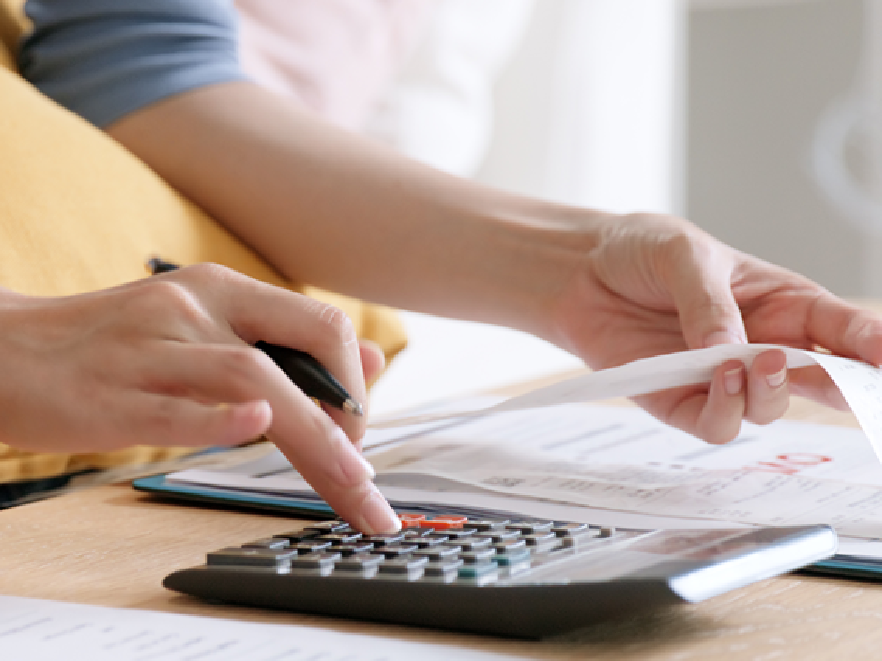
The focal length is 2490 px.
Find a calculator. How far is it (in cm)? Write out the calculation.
Location: (494, 571)
Edges: (163, 581), (834, 548)
Size in the image = sqrt((834 - 163)**2 + (581 - 548)**2) = 672 px
Real size ~ 16.8 cm
Depth = focal length * real size / size in the image = 2490 * 16.8 / 672 = 62.2 cm
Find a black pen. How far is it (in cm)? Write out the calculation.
Location: (294, 365)
Edges: (151, 259), (362, 413)
Size in the image = sqrt((362 - 151)**2 + (413 - 259)**2) = 261 px
Real size ~ 7.3 cm
Depth = focal length * real size / size in the image = 2490 * 7.3 / 261 = 69.6 cm
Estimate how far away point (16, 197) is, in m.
0.847
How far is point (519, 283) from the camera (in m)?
0.896
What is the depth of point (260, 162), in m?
0.942
